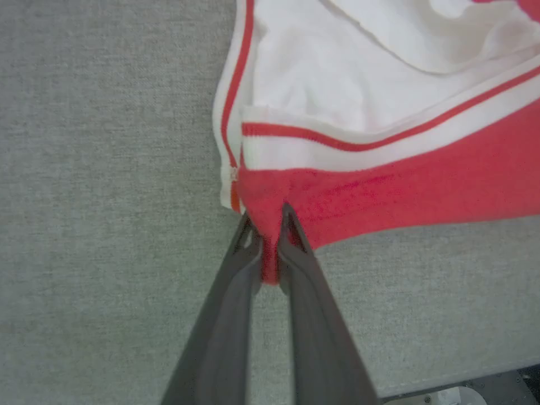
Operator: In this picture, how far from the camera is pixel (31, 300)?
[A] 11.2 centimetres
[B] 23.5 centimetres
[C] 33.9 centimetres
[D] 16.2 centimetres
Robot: A
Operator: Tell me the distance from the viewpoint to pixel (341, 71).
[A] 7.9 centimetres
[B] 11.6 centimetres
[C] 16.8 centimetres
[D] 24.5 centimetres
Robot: B
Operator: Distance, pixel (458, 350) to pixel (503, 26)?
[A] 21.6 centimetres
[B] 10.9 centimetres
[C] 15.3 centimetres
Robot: C
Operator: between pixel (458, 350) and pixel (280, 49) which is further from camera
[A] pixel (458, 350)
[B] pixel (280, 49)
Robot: A
